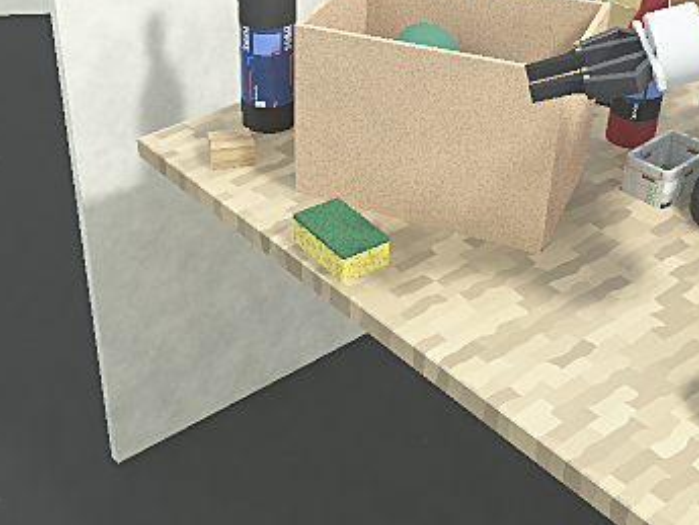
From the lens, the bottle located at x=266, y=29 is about 4.4 feet away.
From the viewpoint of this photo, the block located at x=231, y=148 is 4.4 feet away.
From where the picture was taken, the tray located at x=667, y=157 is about 4.5 feet away.
